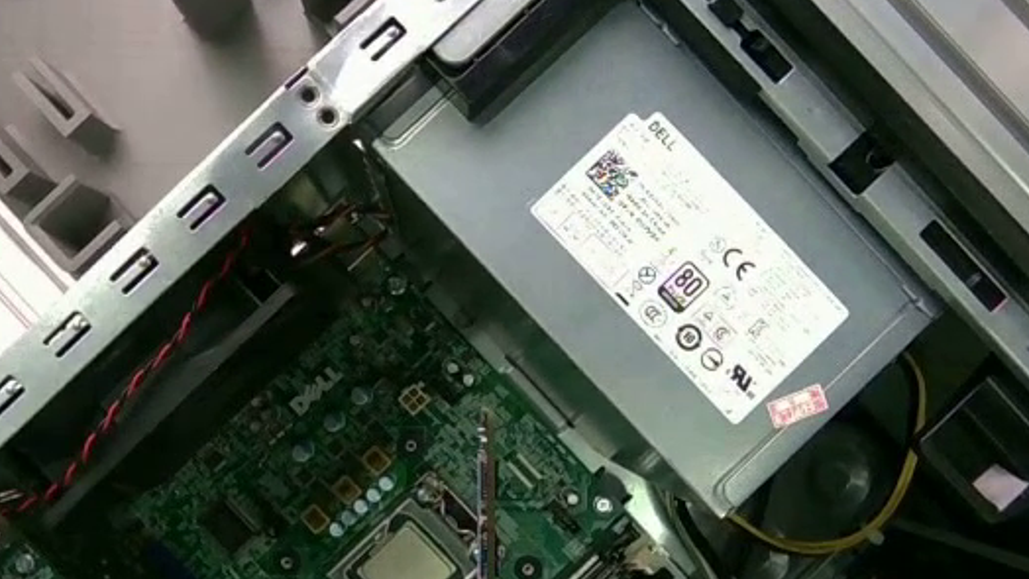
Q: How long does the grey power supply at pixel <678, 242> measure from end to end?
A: It's about 11.5 cm long.
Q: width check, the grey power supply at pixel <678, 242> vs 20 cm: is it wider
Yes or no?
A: No
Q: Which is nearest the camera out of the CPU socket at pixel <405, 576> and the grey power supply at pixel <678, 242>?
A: The grey power supply, by the look of it.
